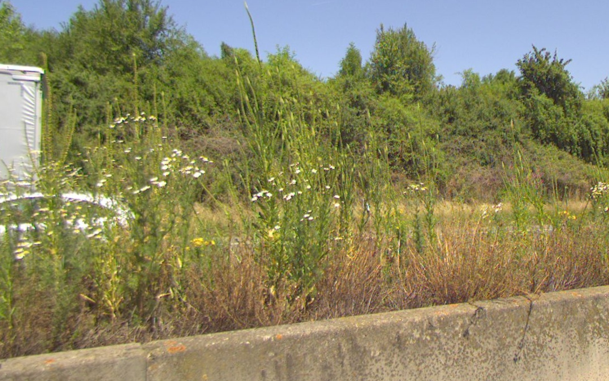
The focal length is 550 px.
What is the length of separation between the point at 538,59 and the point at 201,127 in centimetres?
2419

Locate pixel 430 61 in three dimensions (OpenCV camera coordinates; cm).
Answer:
(889, -877, 3822)

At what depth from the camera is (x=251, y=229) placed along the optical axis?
320cm

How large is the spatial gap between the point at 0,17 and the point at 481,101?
27.8 meters

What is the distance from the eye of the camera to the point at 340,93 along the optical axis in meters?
29.2

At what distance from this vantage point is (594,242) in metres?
3.68

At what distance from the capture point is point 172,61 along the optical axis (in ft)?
92.1

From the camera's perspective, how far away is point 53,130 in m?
2.70

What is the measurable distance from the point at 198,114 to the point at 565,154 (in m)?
23.3

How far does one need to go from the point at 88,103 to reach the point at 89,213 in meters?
0.52

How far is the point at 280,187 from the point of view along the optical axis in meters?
2.80

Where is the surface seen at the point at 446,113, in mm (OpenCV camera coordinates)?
(8419, -4436, 31986)

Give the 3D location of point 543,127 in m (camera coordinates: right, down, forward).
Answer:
(15.84, -3.97, 34.71)

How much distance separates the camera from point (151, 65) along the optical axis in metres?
28.4

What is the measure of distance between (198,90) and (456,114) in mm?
14755

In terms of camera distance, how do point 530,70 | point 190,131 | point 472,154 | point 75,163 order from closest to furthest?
point 75,163 < point 190,131 < point 472,154 < point 530,70

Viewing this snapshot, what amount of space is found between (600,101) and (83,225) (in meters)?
42.4

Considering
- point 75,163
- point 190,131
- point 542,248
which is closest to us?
point 75,163

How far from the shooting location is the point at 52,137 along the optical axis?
273 cm

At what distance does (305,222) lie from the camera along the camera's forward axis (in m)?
2.98

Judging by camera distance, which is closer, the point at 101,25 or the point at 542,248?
the point at 542,248

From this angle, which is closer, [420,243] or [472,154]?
[420,243]

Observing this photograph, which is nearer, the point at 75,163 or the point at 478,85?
the point at 75,163
